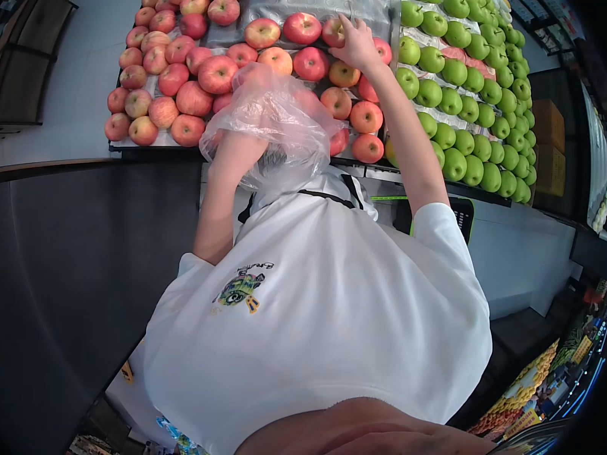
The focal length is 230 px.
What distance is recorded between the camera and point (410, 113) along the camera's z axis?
0.337 metres

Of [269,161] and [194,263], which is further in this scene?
[269,161]

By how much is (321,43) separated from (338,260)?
0.497 m

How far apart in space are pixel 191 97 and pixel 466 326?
61.6cm

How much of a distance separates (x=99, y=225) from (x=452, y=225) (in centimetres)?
87.2

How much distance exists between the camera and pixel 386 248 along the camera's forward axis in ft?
1.040

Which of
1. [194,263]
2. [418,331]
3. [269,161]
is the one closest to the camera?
[418,331]

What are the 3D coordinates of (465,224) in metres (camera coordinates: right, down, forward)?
(1.072, -0.004, 1.266)

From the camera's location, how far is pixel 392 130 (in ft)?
1.207

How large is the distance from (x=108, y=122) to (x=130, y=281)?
586mm

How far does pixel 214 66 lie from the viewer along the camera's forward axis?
0.357 metres

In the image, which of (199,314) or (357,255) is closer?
(199,314)

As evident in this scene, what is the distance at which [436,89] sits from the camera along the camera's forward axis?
1.453 ft

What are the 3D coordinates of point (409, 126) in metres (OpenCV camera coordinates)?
(0.184, -0.166, 0.340)

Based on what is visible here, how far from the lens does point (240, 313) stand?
0.225 m

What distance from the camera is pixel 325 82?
48.9cm

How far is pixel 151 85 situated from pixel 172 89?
13.2cm

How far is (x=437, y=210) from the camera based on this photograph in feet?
1.028

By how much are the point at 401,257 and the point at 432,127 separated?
0.399m

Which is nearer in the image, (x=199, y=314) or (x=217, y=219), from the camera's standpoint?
(x=199, y=314)

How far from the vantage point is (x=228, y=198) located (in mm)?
352

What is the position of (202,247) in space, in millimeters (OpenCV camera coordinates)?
(-177, 38, 386)

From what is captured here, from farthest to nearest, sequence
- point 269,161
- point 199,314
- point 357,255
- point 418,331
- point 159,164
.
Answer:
point 159,164 > point 269,161 > point 357,255 > point 199,314 > point 418,331
